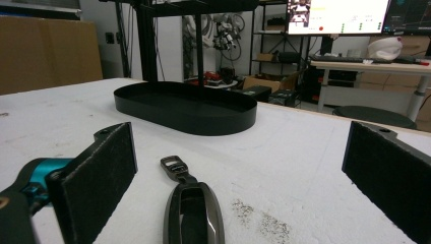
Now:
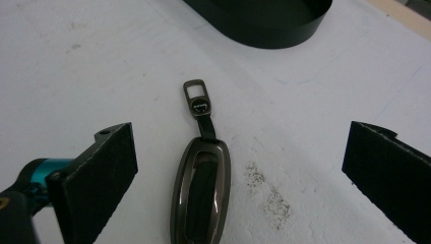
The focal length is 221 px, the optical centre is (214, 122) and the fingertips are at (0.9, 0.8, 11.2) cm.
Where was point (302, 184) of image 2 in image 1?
[289, 205]
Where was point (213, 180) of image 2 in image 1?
[203, 208]
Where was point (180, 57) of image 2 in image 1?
[154, 148]
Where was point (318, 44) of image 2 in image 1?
[260, 128]
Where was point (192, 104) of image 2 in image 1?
[170, 168]
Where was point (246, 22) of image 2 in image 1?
[202, 117]
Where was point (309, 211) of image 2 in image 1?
[306, 224]
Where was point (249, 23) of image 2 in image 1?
[205, 117]
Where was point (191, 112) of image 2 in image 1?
[170, 175]
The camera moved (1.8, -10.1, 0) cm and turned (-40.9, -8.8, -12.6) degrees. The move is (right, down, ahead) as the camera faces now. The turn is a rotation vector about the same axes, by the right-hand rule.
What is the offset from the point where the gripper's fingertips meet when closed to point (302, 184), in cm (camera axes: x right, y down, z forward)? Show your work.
Match in image 1: (289, 205)
Lens distortion: small
With the camera's turn undone = (289, 205) rotated by (40.9, 8.8, 12.6) degrees = (324, 61)
Disparity in y = 61 − 184 = -123 px
Pixels from centre = 61 − 122 = -61 px
Depth = (focal length × move down − pixels from centre × move ahead) / disparity = (221 × (-10.1) − (-61) × 0) / (-123) = (-2232.1 − 0) / (-123) = -2232.1 / (-123) = 18.1 cm
Right of the camera = (x − centre x) × depth / focal length = (302 − 214) × 18.1 / 221 = 7.2 cm
Down from the camera = (y − centre y) × depth / focal length = (184 − 122) × 18.1 / 221 = 5.1 cm
Offset = (right, down, depth) − fingertips = (7.2, 5.1, 18.1) − (0.9, 0.8, 11.2) = (6.3, 4.3, 6.9) cm
Would closing now pinch that exact spot? no
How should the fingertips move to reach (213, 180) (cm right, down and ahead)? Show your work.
Match in image 1: (203, 208)
Lens distortion: small
With the camera's turn undone = (203, 208) rotated by (40.9, 8.8, 12.6) degrees = (238, 44)
Disparity in y = 44 − 180 = -136 px
Pixels from centre = 44 − 122 = -78 px
Depth = (focal length × move down − pixels from centre × move ahead) / disparity = (221 × (-10.1) − (-78) × 0) / (-136) = (-2232.1 − 0) / (-136) = -2232.1 / (-136) = 16.4 cm
Right of the camera = (x − centre x) × depth / focal length = (213 − 214) × 16.4 / 221 = -0.1 cm
Down from the camera = (y − centre y) × depth / focal length = (180 − 122) × 16.4 / 221 = 4.3 cm
Offset = (right, down, depth) − fingertips = (-0.1, 4.3, 16.4) − (0.9, 0.8, 11.2) = (-1.0, 3.5, 5.2) cm
Would closing now pinch that exact spot? no
